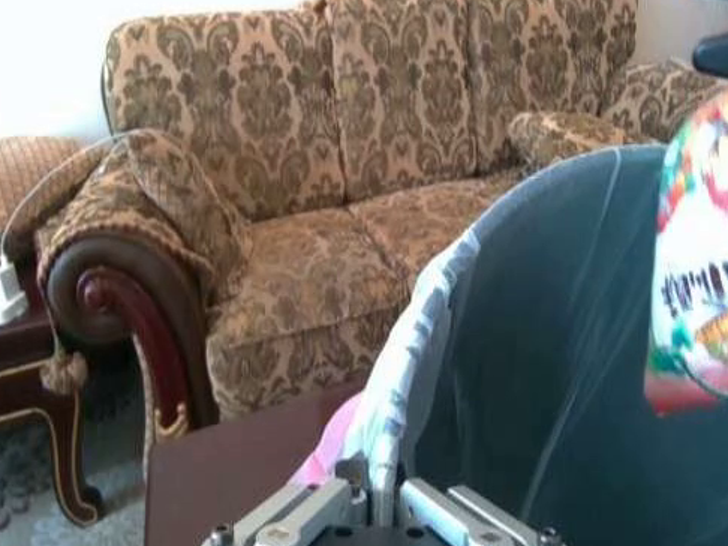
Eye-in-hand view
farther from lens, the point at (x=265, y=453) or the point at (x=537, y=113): the point at (x=537, y=113)
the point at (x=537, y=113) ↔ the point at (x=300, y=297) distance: 1.1 m
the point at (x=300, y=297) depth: 1.3 m
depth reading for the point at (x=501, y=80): 1.9 m
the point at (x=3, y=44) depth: 1.6 m
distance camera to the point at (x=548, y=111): 1.9 m
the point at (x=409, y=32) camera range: 1.8 m
